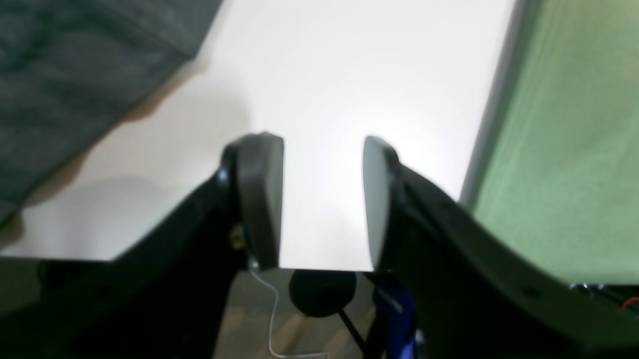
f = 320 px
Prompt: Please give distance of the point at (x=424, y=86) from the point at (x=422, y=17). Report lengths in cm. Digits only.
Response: 3.5

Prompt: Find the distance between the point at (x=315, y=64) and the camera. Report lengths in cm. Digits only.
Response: 15.8

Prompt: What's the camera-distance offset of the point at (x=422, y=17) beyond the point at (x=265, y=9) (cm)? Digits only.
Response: 2.5

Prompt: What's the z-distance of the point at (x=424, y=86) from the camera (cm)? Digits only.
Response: 18.0

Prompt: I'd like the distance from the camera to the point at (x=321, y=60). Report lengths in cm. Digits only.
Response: 15.9

